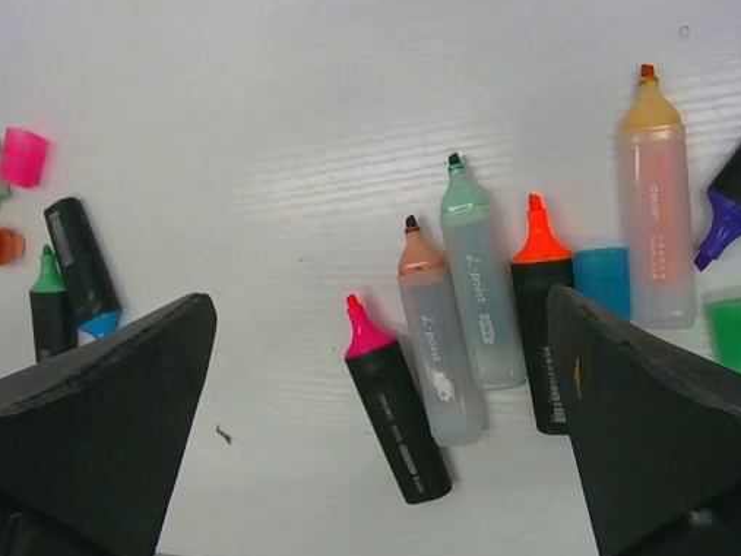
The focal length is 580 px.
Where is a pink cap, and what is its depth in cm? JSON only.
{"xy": [24, 154], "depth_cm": 33.7}
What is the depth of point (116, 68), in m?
0.324
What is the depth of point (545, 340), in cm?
23.5
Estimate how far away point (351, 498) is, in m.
0.284
